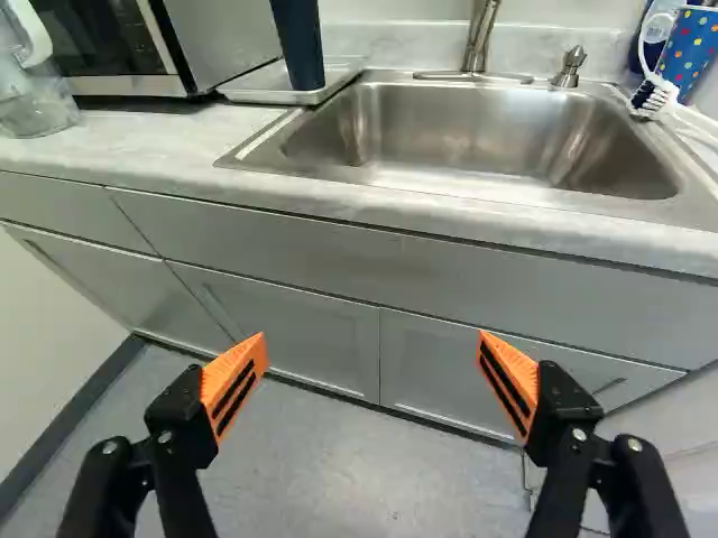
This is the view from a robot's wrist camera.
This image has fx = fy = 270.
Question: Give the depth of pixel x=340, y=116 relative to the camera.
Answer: approx. 23.4 inches

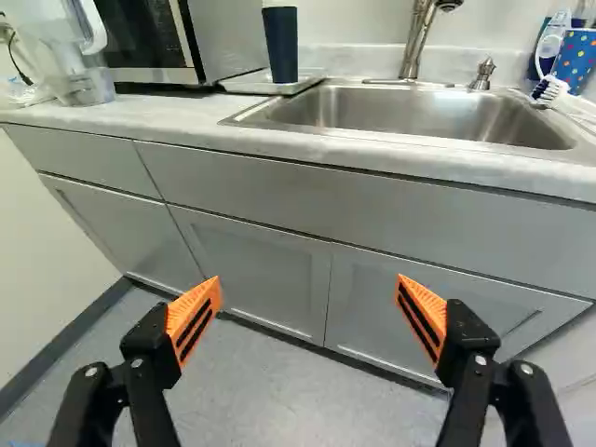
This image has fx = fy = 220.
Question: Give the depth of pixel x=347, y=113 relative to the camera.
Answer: approx. 28.7 inches

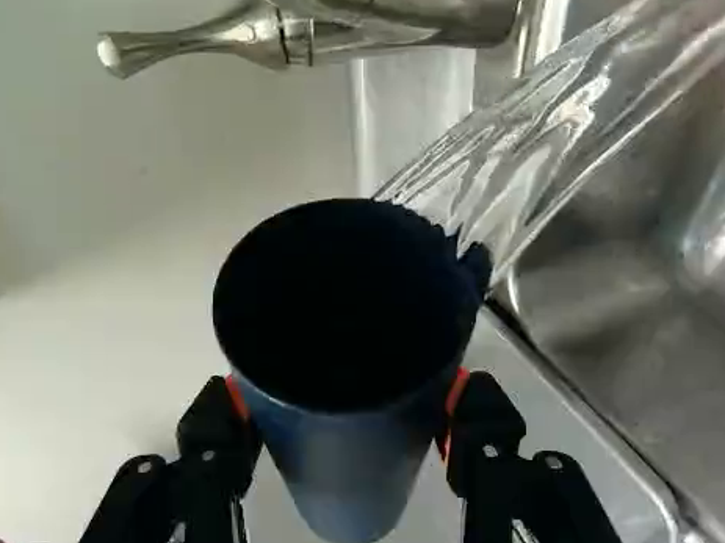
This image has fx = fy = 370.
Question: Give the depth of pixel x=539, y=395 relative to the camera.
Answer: approx. 12.8 inches

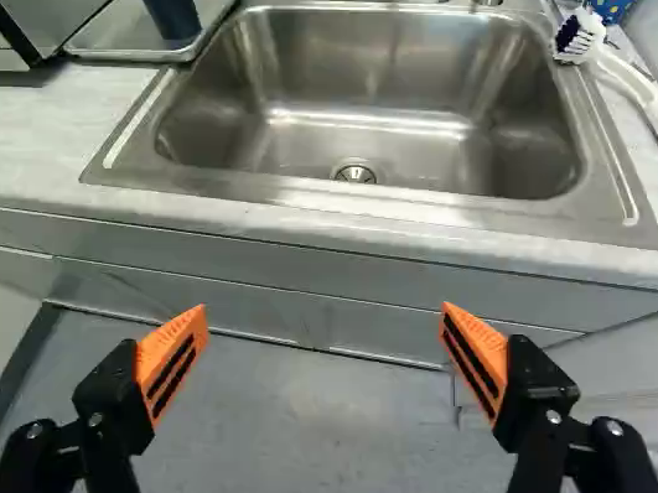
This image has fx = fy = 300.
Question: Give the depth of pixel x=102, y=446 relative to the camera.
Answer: approx. 3.7 inches

